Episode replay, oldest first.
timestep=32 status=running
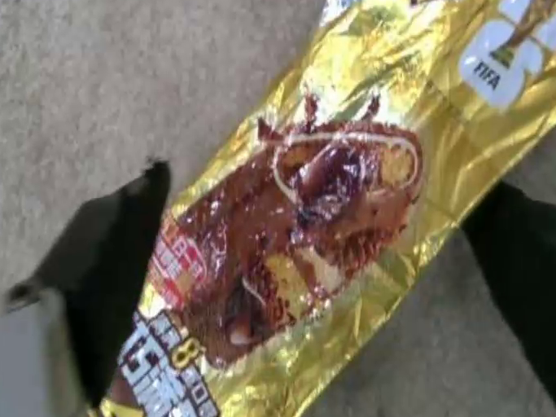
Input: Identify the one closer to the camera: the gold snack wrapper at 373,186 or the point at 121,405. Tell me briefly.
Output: Pretty sure it's the gold snack wrapper at 373,186.
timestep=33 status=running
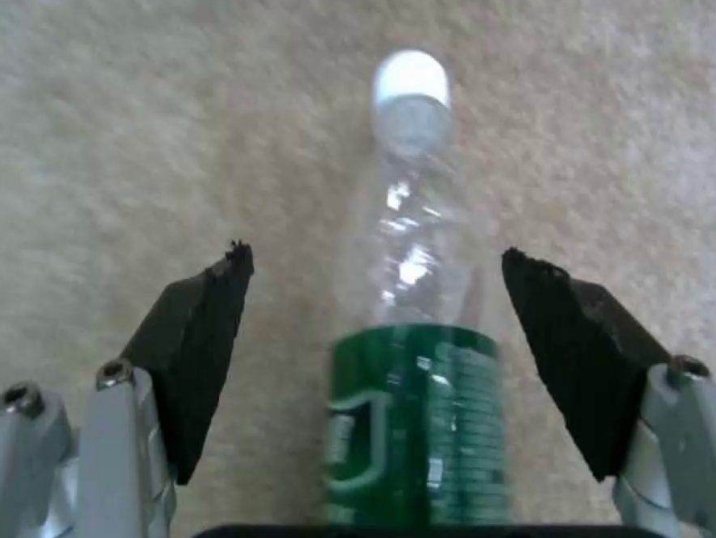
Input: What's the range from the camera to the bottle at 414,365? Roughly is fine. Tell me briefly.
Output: Looks like 110 millimeters.
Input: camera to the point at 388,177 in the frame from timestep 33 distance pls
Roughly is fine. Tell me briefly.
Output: That's 165 millimeters.
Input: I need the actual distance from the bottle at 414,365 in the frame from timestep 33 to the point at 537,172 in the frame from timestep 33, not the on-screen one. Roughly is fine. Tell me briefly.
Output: approx 129 millimeters
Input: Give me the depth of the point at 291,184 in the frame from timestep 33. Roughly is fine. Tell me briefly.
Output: I'd say 167 millimeters.
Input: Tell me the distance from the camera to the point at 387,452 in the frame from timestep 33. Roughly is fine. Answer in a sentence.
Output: The camera is 105 millimeters from the point at 387,452 in the frame from timestep 33.
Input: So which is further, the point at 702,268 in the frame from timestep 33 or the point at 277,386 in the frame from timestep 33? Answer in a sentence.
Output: The point at 702,268 in the frame from timestep 33 is farther.
